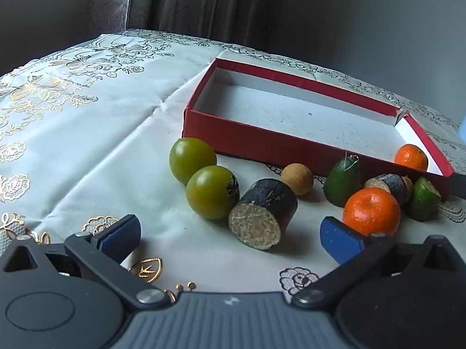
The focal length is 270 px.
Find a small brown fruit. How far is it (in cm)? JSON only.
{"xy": [296, 179], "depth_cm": 20.2}
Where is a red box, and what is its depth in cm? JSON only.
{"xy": [275, 148], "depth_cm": 22.6}
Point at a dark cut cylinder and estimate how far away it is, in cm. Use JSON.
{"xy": [262, 213], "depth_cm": 14.8}
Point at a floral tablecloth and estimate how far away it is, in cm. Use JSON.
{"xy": [56, 140], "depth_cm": 20.5}
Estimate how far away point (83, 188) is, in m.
0.170
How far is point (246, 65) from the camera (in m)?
0.377
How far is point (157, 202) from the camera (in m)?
0.176
